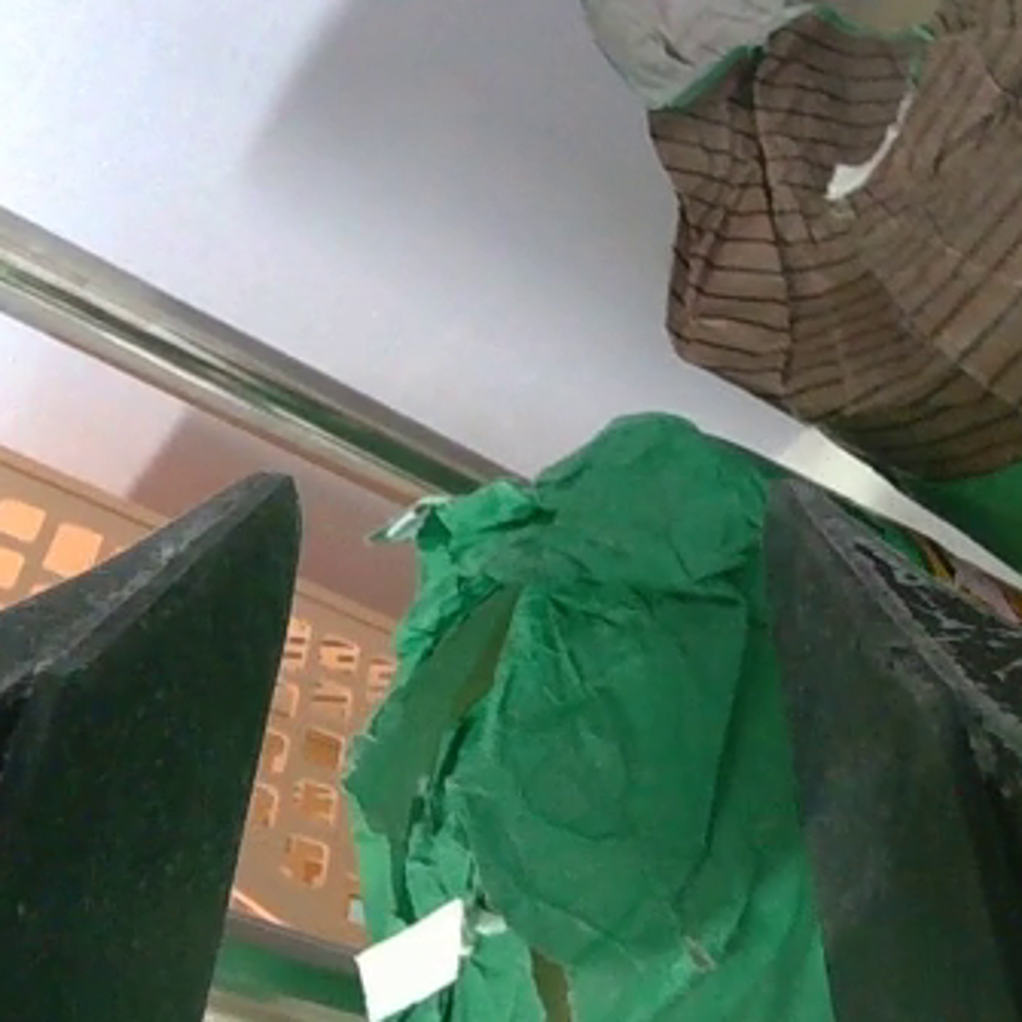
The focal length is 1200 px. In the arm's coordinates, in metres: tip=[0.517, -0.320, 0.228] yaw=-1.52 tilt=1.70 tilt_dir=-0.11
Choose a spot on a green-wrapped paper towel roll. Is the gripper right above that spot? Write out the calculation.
Green-wrapped paper towel roll: at (611, 694)
Going straight down, the gripper lands at: (684, 570)
Offset right in the image ≈ -0.015 m
Offset up in the image ≈ -0.011 m
Image right, in the arm's axes = (cos(yaw), sin(yaw)) = (cos(-1.52), sin(-1.52)) = (0.051, -0.999)
Image up, in the arm's axes = (-sin(yaw), cos(yaw)) = (0.999, 0.051)
Move = offset right × image right + offset up × image up = -0.015 × (0.051, -0.999) + (-0.011) × (0.999, 0.051) = (-0.012, 0.014) m
Goal = tip + move = (0.517, -0.320) + (-0.012, 0.014) = (0.505, -0.306) m
Length of the move = √((-0.012)² + 0.014²) = 0.018 m
Lined up (within 0.02 m)? 0.018 < 0.02, so yes
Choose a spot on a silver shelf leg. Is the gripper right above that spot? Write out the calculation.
Silver shelf leg: at (157, 327)
Going straight down, the gripper lands at: (684, 570)
Offset right in the image ≈ -0.137 m
Offset up in the image ≈ 0.150 m
Image right, in the arm's axes = (cos(yaw), sin(yaw)) = (cos(-1.52), sin(-1.52)) = (0.051, -0.999)
Image up, in the arm's axes = (-sin(yaw), cos(yaw)) = (0.999, 0.051)
Move = offset right × image right + offset up × image up = -0.137 × (0.051, -0.999) + 0.150 × (0.999, 0.051) = (0.143, 0.145) m
Goal = tip + move = (0.517, -0.320) + (0.143, 0.145) = (0.660, -0.175) m
Length of the move = √(0.143² + 0.145²) = 0.204 m
Lined up (within 0.02 m)? 0.204 ≥ 0.02, so no
